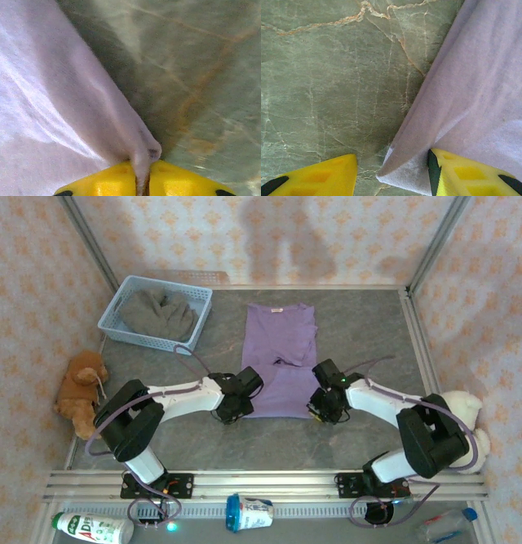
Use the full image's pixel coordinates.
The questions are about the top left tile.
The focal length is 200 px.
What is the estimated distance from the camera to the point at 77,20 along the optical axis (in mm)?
69

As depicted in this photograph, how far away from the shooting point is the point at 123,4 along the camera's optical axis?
0.203 ft

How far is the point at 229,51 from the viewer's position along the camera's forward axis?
0.194ft

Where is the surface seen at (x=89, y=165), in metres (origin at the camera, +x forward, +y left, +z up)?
(0.095, 0.019, -0.031)

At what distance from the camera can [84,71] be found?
7.4 cm

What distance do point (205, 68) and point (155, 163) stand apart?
44 mm

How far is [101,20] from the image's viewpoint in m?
0.067

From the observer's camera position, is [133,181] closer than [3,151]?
Yes

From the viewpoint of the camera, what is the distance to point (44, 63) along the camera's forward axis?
7.5 cm

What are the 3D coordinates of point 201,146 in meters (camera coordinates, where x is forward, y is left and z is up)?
(0.080, -0.029, -0.020)

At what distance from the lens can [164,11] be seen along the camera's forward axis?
0.059 metres

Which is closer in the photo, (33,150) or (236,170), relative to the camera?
(236,170)

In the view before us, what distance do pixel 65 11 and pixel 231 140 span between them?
2.98 inches

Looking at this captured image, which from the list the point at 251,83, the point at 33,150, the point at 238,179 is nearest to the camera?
the point at 251,83

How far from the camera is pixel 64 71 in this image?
76 mm

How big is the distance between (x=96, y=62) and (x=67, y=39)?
1.3 centimetres
